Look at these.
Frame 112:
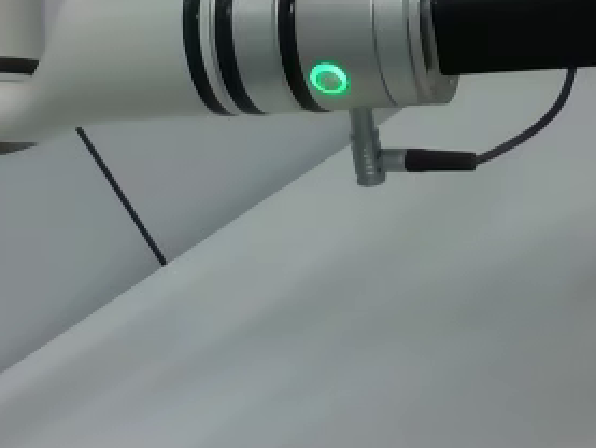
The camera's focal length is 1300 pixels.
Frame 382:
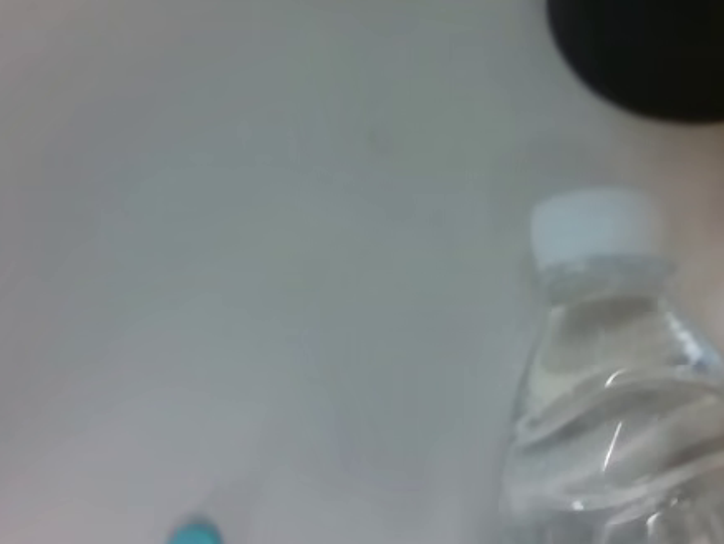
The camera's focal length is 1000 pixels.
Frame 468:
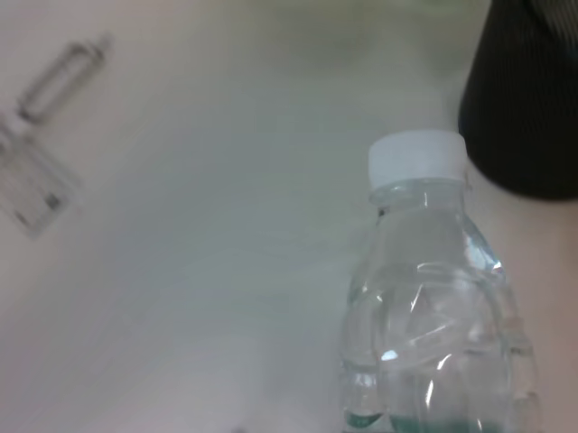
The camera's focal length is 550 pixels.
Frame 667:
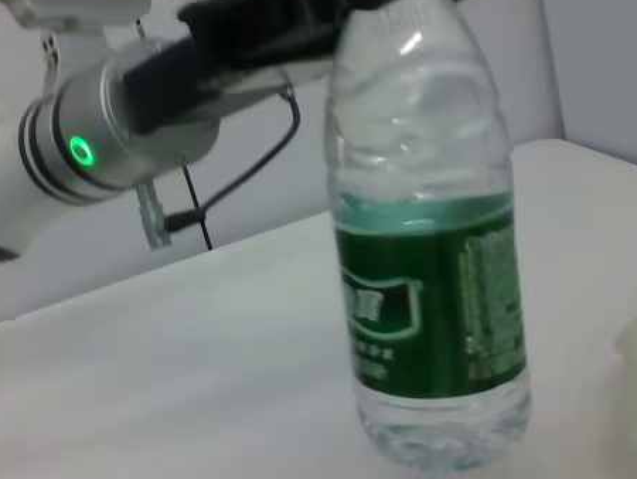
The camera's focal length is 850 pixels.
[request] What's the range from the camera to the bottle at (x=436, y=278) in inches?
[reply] About 11 in from the camera.
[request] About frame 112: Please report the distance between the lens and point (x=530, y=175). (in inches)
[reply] About 27 in from the camera.
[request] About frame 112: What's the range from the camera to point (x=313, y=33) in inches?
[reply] Estimated at 17 in.
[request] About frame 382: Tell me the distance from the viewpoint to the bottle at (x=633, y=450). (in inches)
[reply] 10 in, roughly.
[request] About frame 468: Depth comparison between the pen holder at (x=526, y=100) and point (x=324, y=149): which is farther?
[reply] My answer is point (x=324, y=149).
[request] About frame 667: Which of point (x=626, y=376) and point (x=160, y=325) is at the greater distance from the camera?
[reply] Point (x=160, y=325), I'd say.
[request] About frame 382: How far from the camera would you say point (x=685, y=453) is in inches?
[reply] Around 10 in.
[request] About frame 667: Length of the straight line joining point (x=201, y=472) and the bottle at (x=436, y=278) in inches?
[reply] They're about 10 in apart.
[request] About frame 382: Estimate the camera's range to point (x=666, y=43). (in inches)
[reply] About 9 in.
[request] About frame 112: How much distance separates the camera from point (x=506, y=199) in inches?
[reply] I'd say 27 in.
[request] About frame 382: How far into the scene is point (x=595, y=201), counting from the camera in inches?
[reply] About 11 in.
